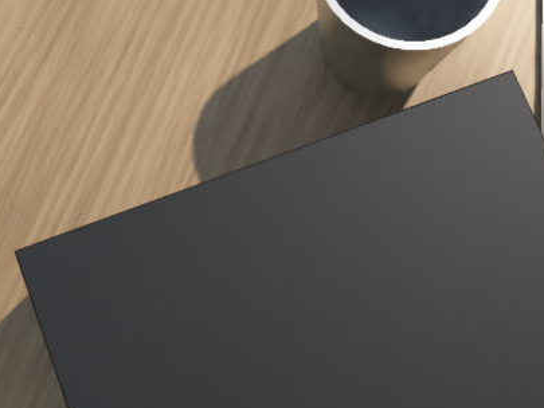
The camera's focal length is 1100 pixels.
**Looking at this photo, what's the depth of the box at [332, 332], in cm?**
39.0 cm

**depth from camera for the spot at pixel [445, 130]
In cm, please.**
40.8 cm

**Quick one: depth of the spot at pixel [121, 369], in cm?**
38.4 cm

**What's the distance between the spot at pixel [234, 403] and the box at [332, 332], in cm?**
4.2 cm

